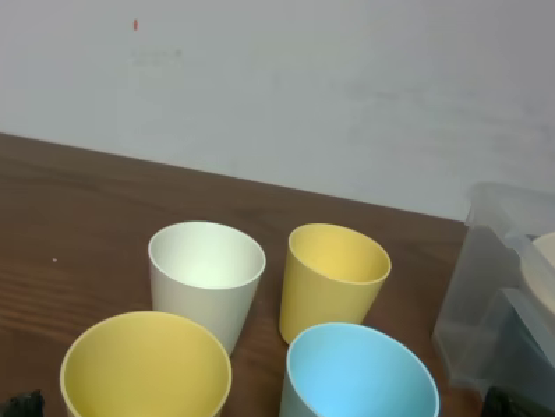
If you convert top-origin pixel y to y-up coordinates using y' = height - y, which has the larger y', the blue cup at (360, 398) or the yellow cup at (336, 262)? The yellow cup
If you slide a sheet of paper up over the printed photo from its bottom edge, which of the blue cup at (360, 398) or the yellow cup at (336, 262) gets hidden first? The blue cup
